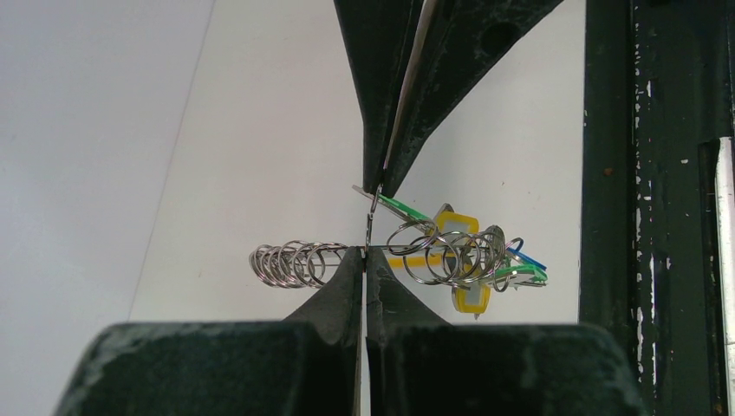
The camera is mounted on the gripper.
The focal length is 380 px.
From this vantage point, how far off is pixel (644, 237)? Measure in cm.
29.5
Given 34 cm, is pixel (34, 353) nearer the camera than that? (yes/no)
no
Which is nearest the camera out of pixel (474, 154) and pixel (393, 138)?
pixel (393, 138)
